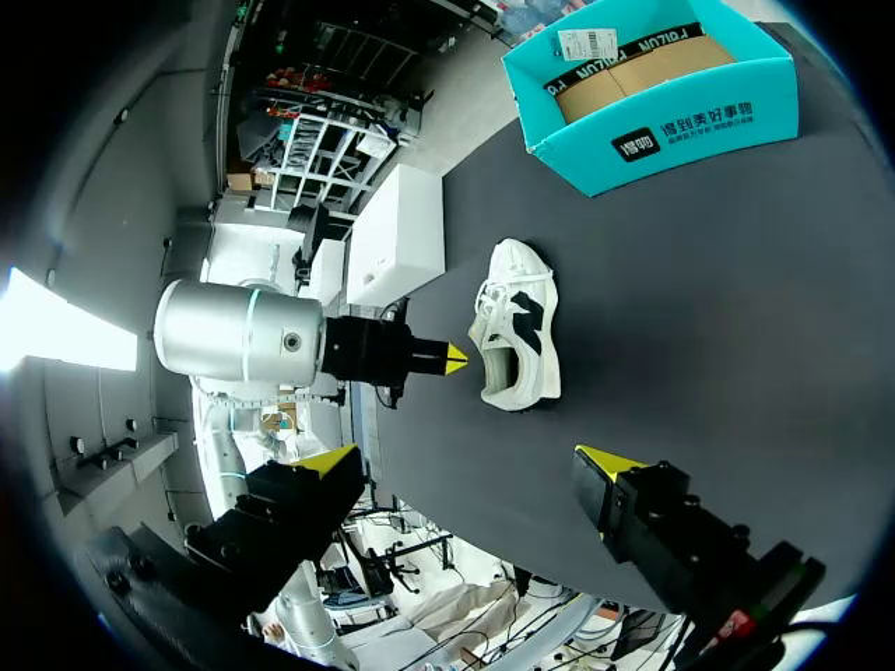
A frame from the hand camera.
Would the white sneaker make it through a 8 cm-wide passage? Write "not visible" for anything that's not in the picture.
Nope.
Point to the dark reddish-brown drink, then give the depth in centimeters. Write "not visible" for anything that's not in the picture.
not visible
